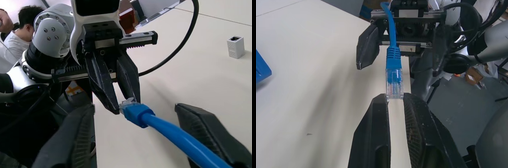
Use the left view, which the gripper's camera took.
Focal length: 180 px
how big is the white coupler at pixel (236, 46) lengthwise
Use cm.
3.9 centimeters
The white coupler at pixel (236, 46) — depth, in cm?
29.9 centimeters
